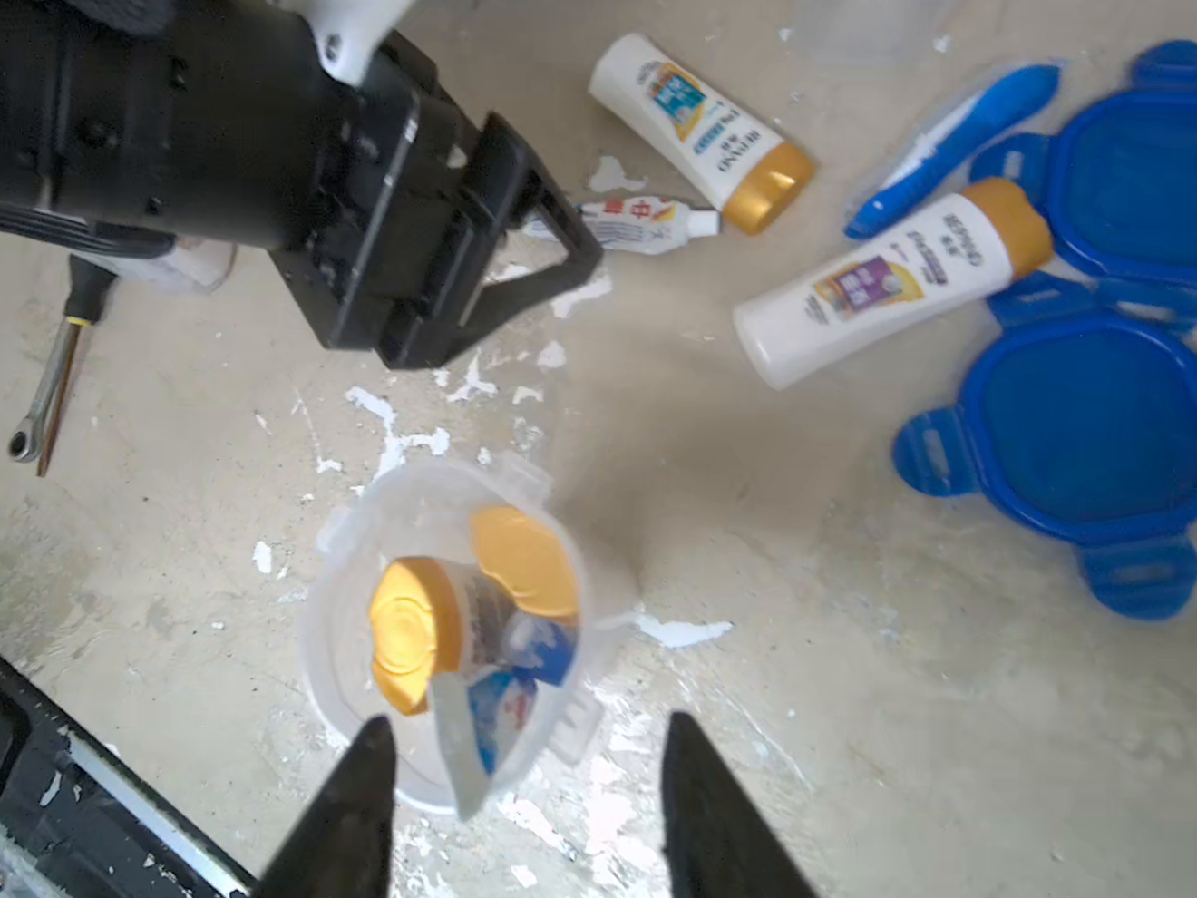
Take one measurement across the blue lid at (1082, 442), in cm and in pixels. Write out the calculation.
Real size ≈ 8.6 cm
Endpoints: (1036, 529), (1148, 322)
Size in the image = √((1148 − 1036)² + (529 − 322)²) = 235 px
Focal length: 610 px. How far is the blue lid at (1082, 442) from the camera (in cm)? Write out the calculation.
Distance = focal length × real size ÷ size in the image = 610 × 8.6 ÷ 235 = 22.3 cm
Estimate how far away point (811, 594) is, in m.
0.26
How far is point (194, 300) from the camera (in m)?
0.40
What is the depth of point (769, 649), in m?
0.26
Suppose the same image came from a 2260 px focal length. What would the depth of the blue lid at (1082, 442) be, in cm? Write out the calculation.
Distance = focal length × real size ÷ size in the image = 2260 × 8.6 ÷ 235 = 82.7 cm
